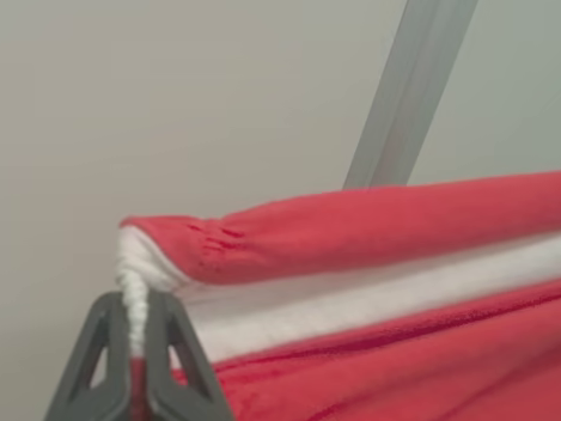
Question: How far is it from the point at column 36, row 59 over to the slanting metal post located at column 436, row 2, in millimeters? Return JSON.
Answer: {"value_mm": 261}

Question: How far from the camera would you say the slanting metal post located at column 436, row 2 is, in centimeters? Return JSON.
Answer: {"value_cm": 41.2}

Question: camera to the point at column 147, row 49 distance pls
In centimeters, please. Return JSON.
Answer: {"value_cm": 31.0}

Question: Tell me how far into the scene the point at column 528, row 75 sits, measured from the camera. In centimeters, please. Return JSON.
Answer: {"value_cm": 49.3}

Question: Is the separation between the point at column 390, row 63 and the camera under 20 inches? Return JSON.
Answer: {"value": true}

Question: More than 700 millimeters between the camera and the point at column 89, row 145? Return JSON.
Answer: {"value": false}

